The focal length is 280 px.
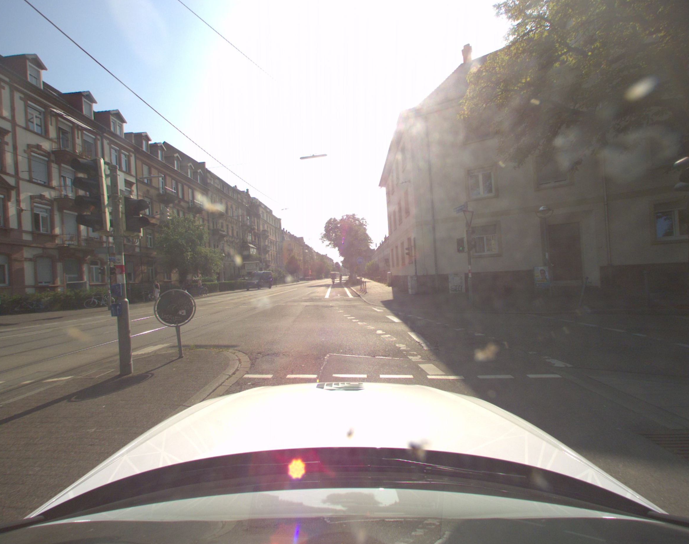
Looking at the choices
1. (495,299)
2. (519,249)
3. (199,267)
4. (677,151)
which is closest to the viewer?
(677,151)

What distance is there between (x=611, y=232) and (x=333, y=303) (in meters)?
12.9

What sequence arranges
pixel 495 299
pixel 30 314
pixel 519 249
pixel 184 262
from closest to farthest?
pixel 495 299, pixel 519 249, pixel 30 314, pixel 184 262

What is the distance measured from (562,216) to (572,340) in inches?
430

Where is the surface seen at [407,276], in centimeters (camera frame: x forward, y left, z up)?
(1986, -429, -34)

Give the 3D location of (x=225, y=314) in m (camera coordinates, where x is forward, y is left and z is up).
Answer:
(12.27, 5.20, -1.83)

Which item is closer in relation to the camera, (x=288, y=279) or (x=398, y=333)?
(x=398, y=333)

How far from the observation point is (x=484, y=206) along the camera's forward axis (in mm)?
15134

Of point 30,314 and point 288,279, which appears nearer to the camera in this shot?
point 30,314

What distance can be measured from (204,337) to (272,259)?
7402 cm

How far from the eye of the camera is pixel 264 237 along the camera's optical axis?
70895mm

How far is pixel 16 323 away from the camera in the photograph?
13743 millimetres

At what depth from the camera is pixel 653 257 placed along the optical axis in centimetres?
1215

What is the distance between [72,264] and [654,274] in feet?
120

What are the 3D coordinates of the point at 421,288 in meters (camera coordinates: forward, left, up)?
(16.33, -4.32, -0.91)

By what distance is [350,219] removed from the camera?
154 feet

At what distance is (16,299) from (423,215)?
25602 millimetres

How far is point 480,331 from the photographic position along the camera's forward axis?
271 inches

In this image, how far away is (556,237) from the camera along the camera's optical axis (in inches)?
566

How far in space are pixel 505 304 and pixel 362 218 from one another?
47.2m

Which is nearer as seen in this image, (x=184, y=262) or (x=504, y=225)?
(x=504, y=225)

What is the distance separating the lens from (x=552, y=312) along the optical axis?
9351mm

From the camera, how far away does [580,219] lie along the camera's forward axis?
1375cm
